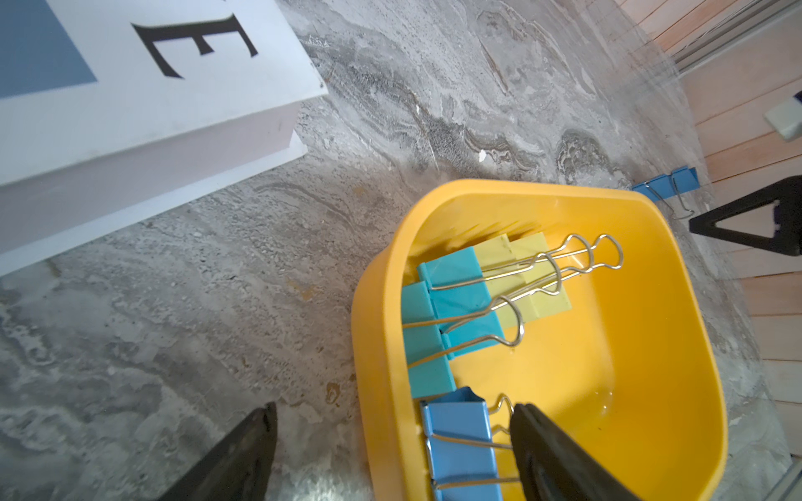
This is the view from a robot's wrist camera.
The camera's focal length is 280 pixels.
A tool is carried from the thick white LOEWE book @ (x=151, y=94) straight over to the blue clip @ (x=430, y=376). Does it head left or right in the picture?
right

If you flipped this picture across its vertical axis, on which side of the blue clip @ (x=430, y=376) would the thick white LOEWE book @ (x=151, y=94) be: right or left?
right

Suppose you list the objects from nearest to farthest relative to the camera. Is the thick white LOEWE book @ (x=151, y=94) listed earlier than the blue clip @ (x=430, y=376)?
yes

